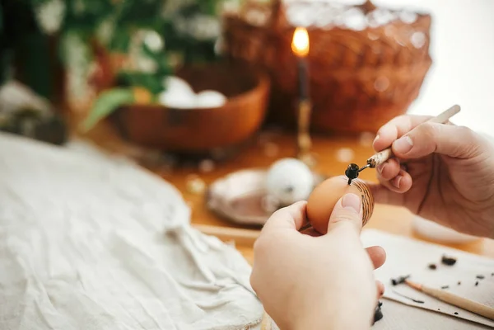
| measured depth of the white egg seen at 289,181 | 87.5 centimeters |
| spatial distance the brown egg seen at 332,196 to the white egg seen at 289,181 | 21.6 centimeters |
| extra camera distance the lit candle seen at 303,93 compared to the wooden handle tool seen at 389,153 | 26.0 centimeters |
| distance from camera to the brown egg seen at 332,196 | 66.0 centimeters |
| farther from lens, the surface at 238,41 or the surface at 243,189 | The surface at 238,41 |
| the surface at 156,56 distance from lens | 105.1 centimeters |
| camera-to-surface at 426,21 distance | 102.5 centimeters |
